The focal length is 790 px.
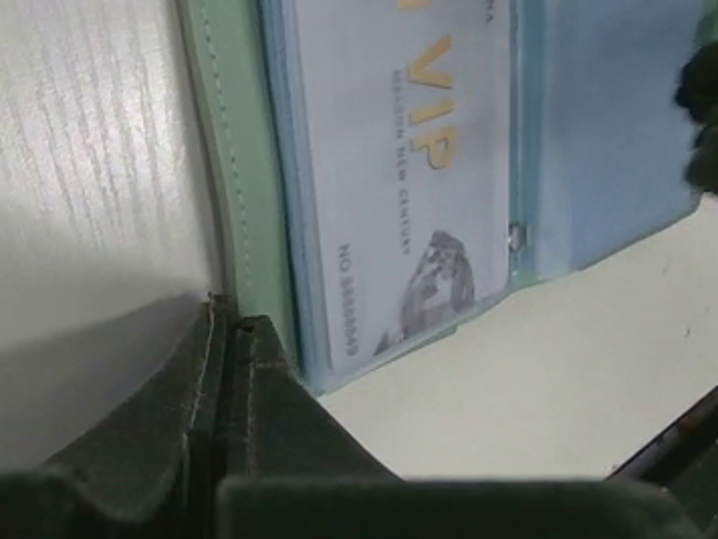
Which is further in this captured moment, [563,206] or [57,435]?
[563,206]

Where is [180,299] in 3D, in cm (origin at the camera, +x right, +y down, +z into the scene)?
(-3.3, 0.6, 14.4)

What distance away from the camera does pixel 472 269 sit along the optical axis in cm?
18.3

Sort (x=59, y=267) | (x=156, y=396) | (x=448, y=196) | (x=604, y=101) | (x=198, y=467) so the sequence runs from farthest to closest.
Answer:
(x=604, y=101)
(x=448, y=196)
(x=59, y=267)
(x=156, y=396)
(x=198, y=467)

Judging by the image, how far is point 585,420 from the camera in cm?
25.6

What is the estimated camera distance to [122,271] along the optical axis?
0.440 ft

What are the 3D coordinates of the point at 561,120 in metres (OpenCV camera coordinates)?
(0.047, -0.035, 0.189)

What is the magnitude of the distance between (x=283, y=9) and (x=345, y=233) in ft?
0.15

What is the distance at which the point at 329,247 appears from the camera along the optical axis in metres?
0.15

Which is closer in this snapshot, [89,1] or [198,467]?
[198,467]

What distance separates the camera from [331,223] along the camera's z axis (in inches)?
5.93

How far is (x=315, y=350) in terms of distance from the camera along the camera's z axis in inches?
6.27

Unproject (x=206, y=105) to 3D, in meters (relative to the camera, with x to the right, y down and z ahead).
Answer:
(-0.026, -0.028, 0.132)

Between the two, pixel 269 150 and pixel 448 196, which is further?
pixel 448 196

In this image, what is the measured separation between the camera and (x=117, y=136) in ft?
0.41

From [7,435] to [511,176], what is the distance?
12.1cm

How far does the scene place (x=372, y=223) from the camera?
15.8 cm

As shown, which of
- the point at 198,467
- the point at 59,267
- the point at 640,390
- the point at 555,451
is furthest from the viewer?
the point at 640,390

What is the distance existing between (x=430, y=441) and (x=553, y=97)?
0.295ft

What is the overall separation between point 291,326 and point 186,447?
0.247 feet

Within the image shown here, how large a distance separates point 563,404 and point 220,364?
15.6 centimetres

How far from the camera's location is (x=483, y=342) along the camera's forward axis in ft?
0.68

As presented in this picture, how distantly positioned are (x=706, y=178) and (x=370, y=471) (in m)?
0.09
